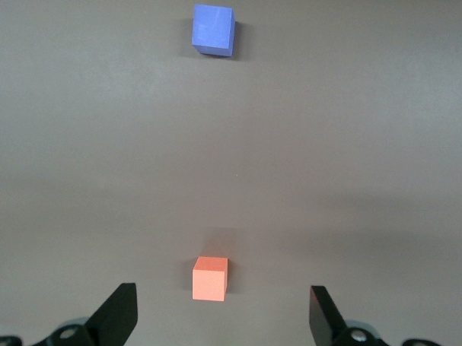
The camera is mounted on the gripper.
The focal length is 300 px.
* **Camera frame vertical offset sign from the tool axis for the blue block @ [214, 22]:** up
* **gripper tip distance to the orange block @ [210, 270] (centimetres):** 41.5
* **the blue block @ [214, 22] left/right from fingers (centimetres; positive means right):** -3.5
* **the blue block @ [214, 22] observed depth (centimetres):** 46.2
